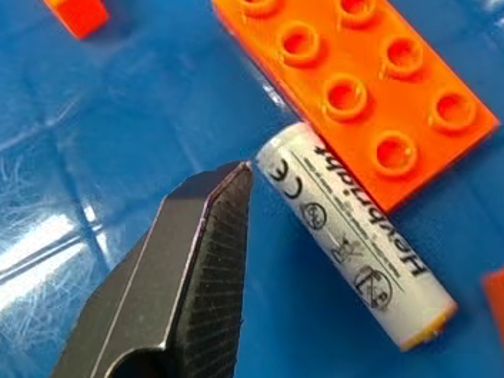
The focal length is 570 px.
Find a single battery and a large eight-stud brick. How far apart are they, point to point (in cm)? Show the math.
Single battery: at (354, 238), depth ~ 10.6 cm
Large eight-stud brick: at (354, 66), depth ~ 11.7 cm
Offset in the image plane ~ 3.4 cm
Depth offset = 11.7 - 10.6 = 1.1 cm
Straight-line distance = sqrt(offset in the image plane**2 + depth offset**2) = sqrt(3.4**2 + 1.1**2) = 3.6 cm
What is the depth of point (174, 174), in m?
0.125
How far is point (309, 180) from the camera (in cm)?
11.0
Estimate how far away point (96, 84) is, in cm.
13.3
